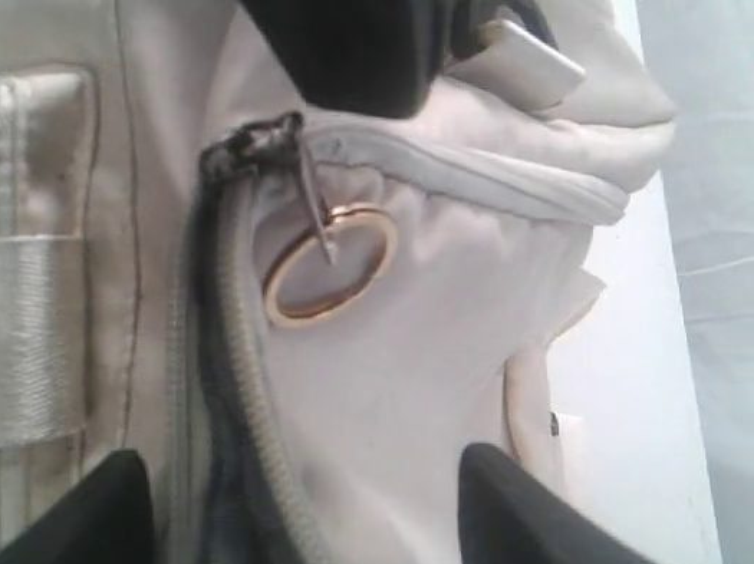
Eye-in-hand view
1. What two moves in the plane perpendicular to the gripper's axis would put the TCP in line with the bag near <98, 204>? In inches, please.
left: 1.3, up: 2.0
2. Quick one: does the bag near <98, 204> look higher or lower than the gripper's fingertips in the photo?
higher
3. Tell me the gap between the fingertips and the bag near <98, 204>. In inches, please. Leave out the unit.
2.4
